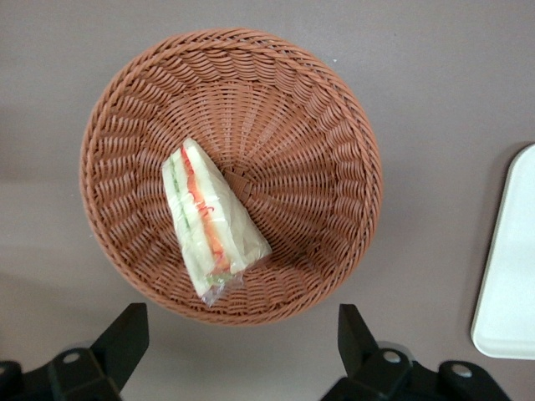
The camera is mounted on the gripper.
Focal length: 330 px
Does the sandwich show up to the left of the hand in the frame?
yes
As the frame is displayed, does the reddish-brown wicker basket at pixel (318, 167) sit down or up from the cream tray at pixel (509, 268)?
up
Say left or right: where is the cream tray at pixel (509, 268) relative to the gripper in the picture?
right
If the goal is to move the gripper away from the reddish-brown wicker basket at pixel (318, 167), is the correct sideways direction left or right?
left
